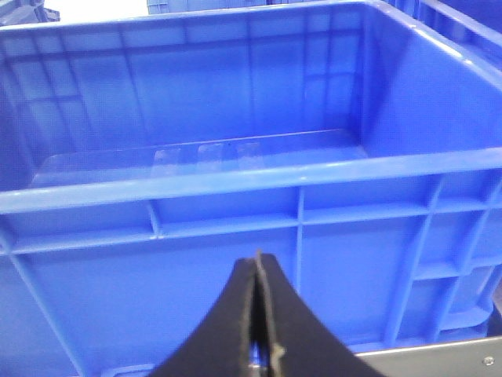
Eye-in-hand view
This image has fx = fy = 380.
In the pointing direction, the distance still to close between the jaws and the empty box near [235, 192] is 5.6 centimeters.
